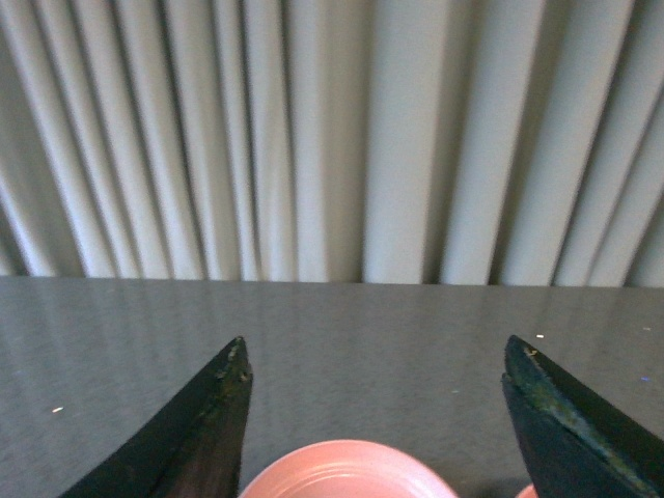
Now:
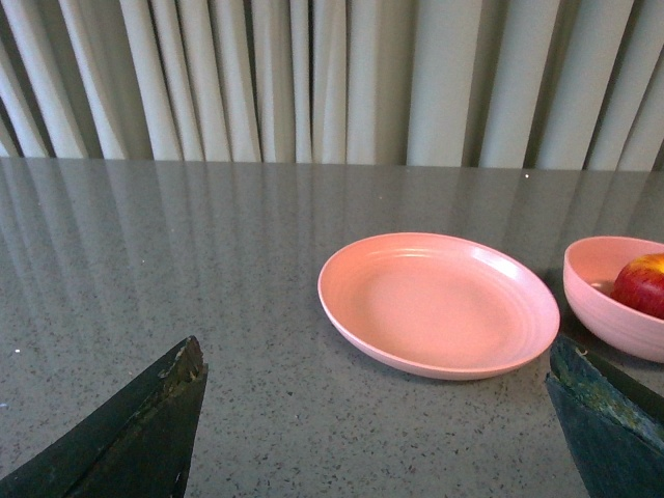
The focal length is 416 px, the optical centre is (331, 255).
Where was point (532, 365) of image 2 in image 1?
out of view
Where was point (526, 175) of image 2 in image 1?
[489, 296]
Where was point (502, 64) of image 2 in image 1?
[460, 182]
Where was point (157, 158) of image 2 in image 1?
[89, 275]
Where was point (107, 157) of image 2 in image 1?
[35, 274]
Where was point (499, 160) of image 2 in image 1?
[461, 275]
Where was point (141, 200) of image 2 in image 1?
[54, 355]
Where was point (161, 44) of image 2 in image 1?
[84, 167]
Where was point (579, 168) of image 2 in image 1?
[547, 283]
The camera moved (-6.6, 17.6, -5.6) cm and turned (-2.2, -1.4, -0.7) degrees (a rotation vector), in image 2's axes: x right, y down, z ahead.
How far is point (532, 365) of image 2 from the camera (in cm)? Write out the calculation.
Match in image 1: out of view, so can't triangulate
Depth by eye ≈ 30.6 cm
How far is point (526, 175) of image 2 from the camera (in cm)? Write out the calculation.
Match in image 1: (489, 296)
Lens distortion: small
With the camera's turn undone = (489, 296) rotated by (2.2, 1.4, 0.7) degrees = (500, 282)
Disparity in y = 282 - 175 = 107 px
Pixels from centre = 282 - 255 = 27 px
Depth = (focal length * move down - pixels from centre * move ahead) / disparity = (416 * 17.6 - 27 * (-5.6)) / 107 = (7321.6 - (-151.2)) / 107 = 7472.8 / 107 = 69.8 cm
